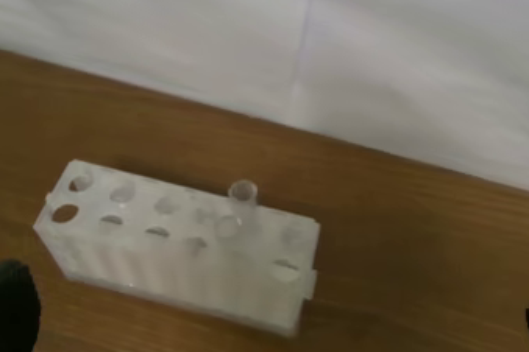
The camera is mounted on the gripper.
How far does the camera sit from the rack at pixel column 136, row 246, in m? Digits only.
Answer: 0.327
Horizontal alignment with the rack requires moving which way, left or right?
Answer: left
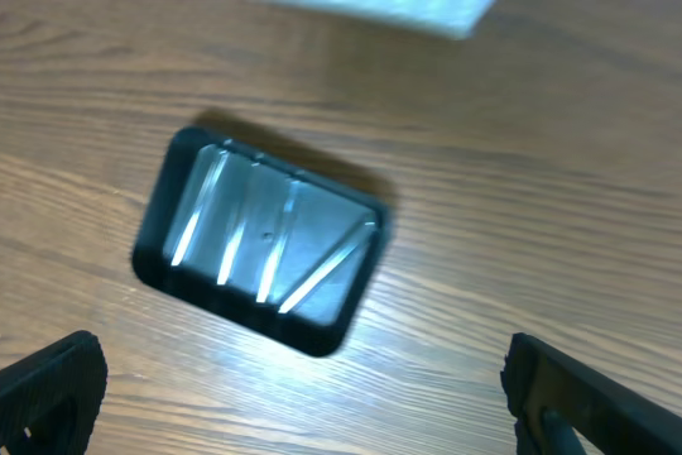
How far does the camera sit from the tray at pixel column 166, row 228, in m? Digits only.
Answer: 0.348
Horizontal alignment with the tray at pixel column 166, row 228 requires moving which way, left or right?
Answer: left
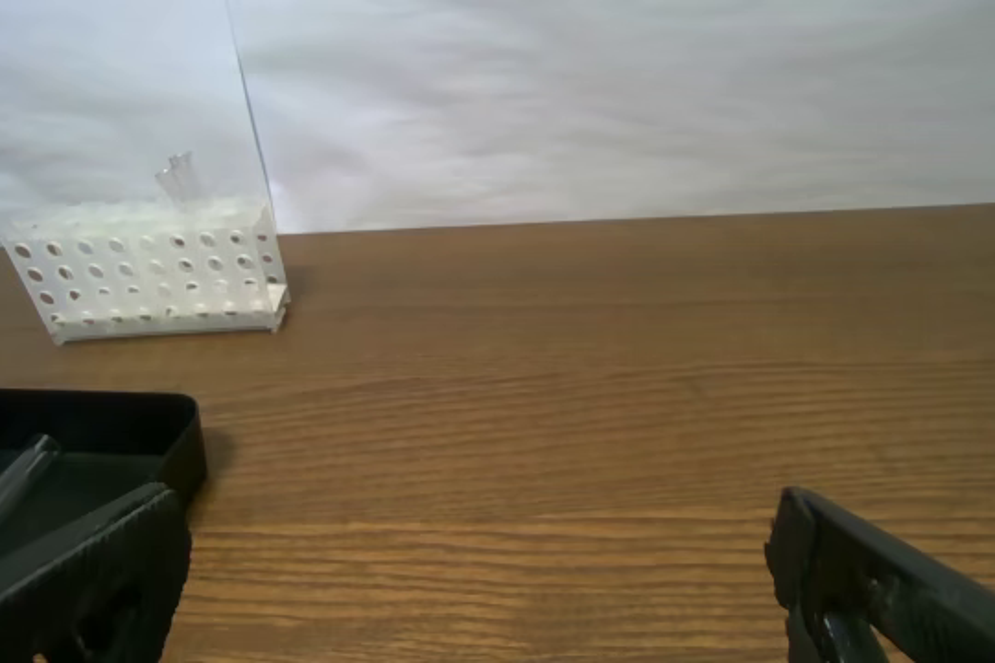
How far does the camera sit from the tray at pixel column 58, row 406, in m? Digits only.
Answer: 0.344
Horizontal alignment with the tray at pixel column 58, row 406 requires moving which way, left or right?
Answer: left
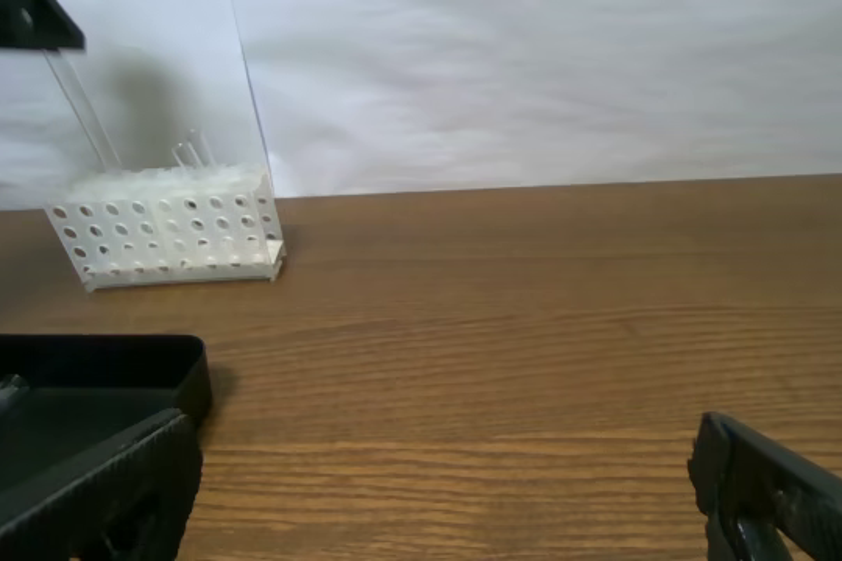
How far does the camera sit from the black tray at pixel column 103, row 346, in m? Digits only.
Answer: 0.343
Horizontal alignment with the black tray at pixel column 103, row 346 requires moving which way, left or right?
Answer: left
